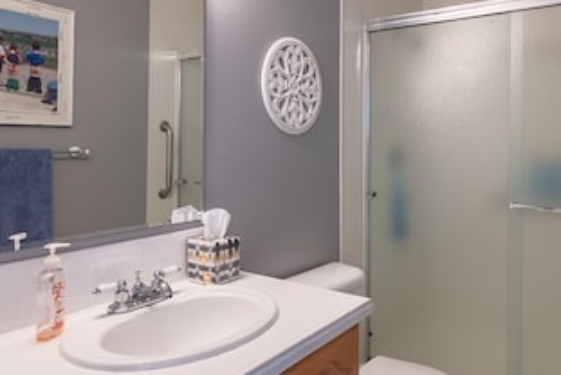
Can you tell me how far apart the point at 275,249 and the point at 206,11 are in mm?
886

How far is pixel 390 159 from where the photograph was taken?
88.3 inches

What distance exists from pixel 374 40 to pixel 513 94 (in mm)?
735

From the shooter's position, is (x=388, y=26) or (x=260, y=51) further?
(x=388, y=26)

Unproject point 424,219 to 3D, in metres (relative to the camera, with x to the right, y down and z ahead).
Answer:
(0.71, 0.15, 2.17)

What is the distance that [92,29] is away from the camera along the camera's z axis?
1236 millimetres

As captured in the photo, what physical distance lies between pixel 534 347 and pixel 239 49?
5.73ft

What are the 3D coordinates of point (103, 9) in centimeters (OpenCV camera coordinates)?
(-47, -49, 125)

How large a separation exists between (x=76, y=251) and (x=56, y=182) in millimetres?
180

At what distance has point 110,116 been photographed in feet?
4.28

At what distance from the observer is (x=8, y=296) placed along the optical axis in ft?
3.73

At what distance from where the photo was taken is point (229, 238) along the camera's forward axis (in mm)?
1464

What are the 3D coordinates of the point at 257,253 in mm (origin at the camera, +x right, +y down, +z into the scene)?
(-71, 227, 1708)

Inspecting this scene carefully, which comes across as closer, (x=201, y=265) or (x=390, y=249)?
(x=201, y=265)

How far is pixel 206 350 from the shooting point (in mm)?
978

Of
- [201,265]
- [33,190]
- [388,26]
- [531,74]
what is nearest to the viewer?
[33,190]

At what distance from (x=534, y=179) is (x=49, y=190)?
5.81ft

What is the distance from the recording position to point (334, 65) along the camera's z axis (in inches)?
79.3

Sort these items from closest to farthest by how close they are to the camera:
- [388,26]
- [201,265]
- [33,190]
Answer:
[33,190] < [201,265] < [388,26]

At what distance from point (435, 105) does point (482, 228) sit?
23.9 inches

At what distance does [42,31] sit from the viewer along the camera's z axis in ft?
3.78

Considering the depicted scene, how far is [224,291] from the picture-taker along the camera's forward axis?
1.35 meters

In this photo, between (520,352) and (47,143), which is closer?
(47,143)
